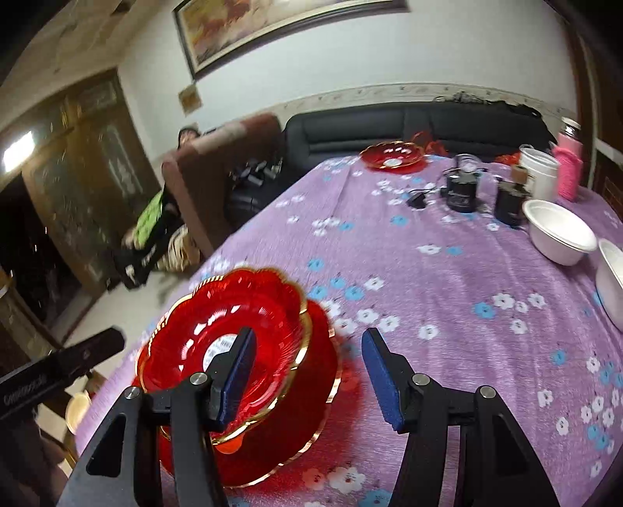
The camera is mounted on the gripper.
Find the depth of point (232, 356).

9.0 centimetres

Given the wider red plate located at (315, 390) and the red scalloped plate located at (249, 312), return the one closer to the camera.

The wider red plate

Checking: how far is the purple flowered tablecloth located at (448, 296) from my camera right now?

22.1 centimetres

